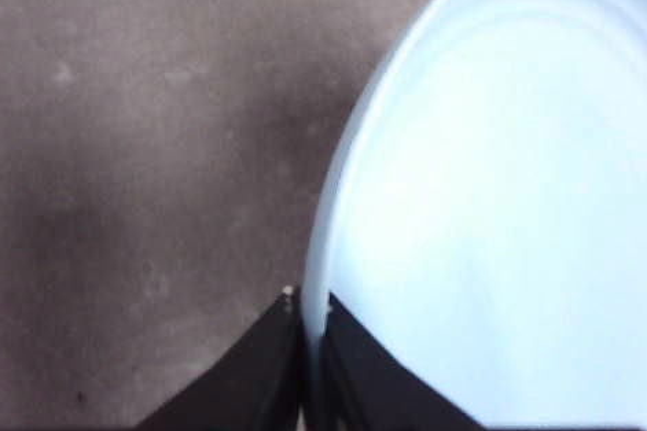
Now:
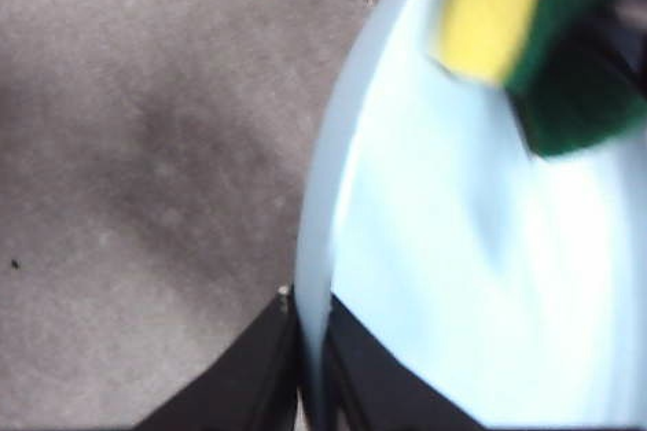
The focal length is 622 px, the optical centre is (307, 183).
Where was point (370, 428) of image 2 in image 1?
on the gripper
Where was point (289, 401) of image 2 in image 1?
on the gripper
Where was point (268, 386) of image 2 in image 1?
on the gripper
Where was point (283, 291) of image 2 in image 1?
on the gripper
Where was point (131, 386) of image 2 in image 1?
hidden
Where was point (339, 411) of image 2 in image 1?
on the gripper
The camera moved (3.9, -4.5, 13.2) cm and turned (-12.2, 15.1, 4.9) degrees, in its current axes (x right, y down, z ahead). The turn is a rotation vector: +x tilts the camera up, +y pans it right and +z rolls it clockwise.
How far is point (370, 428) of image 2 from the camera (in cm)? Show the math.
Match in image 1: it moves with the camera, so can't triangulate
Depth ≈ 7.7 cm
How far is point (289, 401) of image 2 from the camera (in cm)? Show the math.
Match in image 1: it moves with the camera, so can't triangulate
Depth ≈ 10.7 cm
